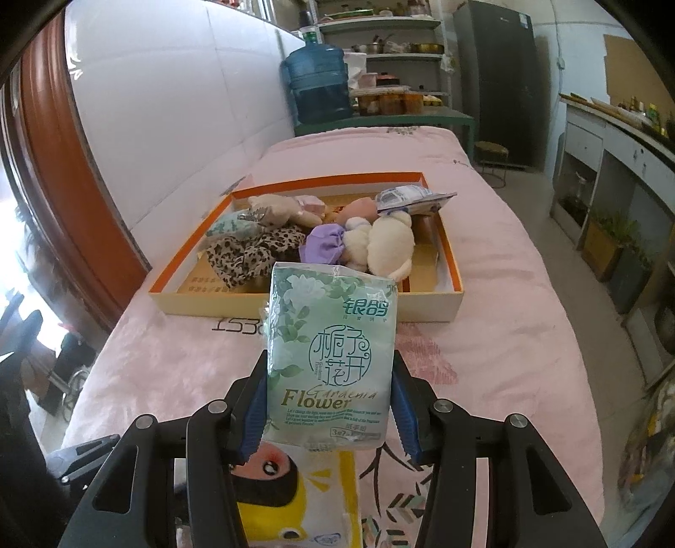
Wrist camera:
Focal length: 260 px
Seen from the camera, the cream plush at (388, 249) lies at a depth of 207 millimeters.
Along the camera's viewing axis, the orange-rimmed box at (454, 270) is 191 millimeters out.
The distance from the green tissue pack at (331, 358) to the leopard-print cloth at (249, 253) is 171 millimeters.
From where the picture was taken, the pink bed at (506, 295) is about 198 millimeters away.
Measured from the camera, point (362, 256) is 218 millimeters away.
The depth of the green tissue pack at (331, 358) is 99 millimeters.
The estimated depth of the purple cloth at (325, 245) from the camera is 218 millimeters.
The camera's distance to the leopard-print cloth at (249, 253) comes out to 238 millimeters.
